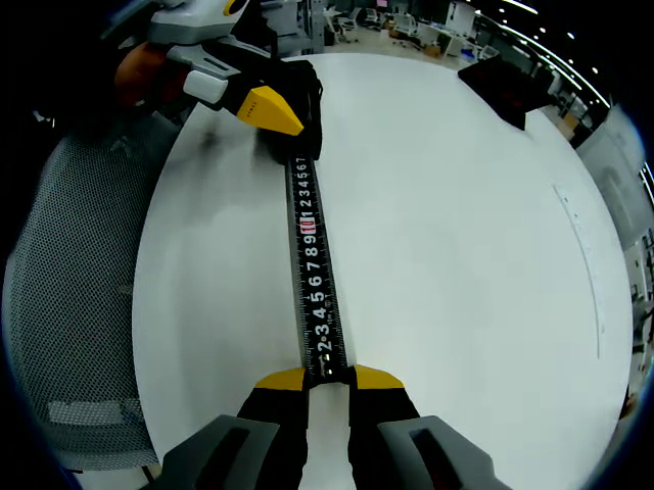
Operator: Farther one, the blade at (310,256) or point (196,118)?
Robot: point (196,118)
Operator: Which is closer to the camera if you compare point (152,344) and point (410,157)?
Robot: point (152,344)
Operator: Determine whether point (323,205) is located at a distance greater than 6.8 cm from the camera.
Robot: yes
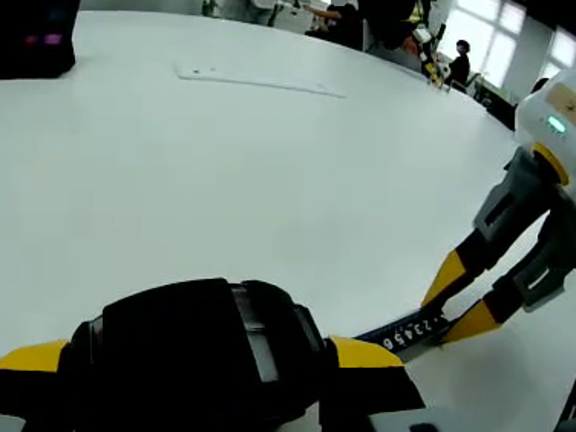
Operator: Farther one, point (412,184) or the black tape measure case at (192,373)?
Robot: point (412,184)
Operator: Which is closer to the camera if you compare point (127,180) and point (46,313)?
Robot: point (46,313)
Operator: Determine whether point (434,296) is located at a distance greater than 10 cm from the camera.
Robot: yes
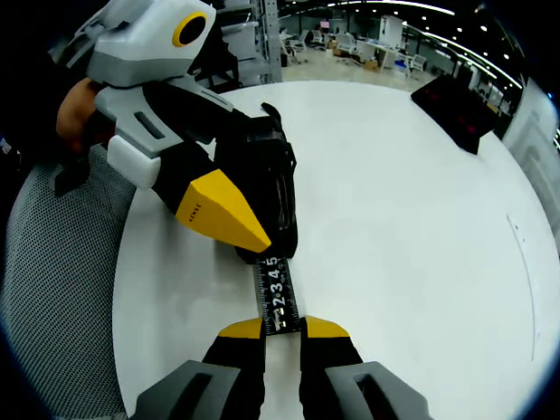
Operator: Farther one, the half-hidden blade at (274,292) or point (431,133)?
Robot: point (431,133)
Operator: Which is closer to the camera if you compare point (203,137) and point (422,150)?
Robot: point (203,137)
Operator: Determine whether point (369,234) is located at a distance greater than 33 cm from the camera.
Robot: no
